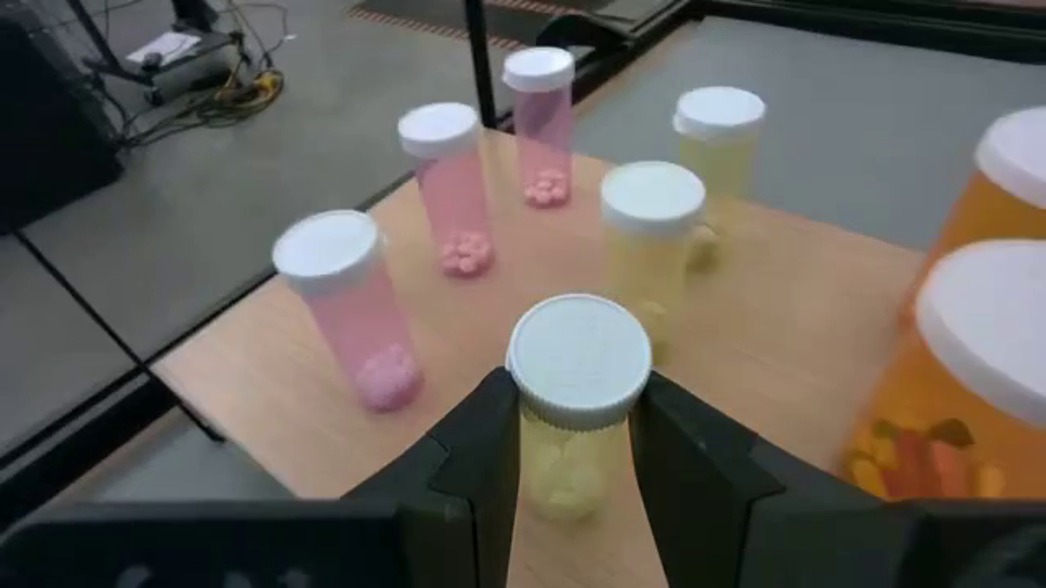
> Compute the real length of the small pink bottle at <540, 67>. A rough figure will do. Answer in a sentence.
I'd put the small pink bottle at <540, 67> at 0.06 m.
> How far is it from the whitish-yellow bottle at <579, 345> over to the small pink bottle at <540, 67>? A rough figure will do. Tell me briefly.
~0.13 m
> How far should the jaws open to grab the small pink bottle at <540, 67>? A rough figure will do. Answer in a sentence.
My estimate is 0.02 m.
> I'd like the distance from the camera to the whitish-yellow bottle at <579, 345>. A rough figure will do. Tell me briefly.
0.09 m, roughly.
> Tell me the distance between the camera and the small pink bottle at <540, 67>. A rough figure will do. Tell me briefly.
Roughly 0.19 m from the viewpoint.
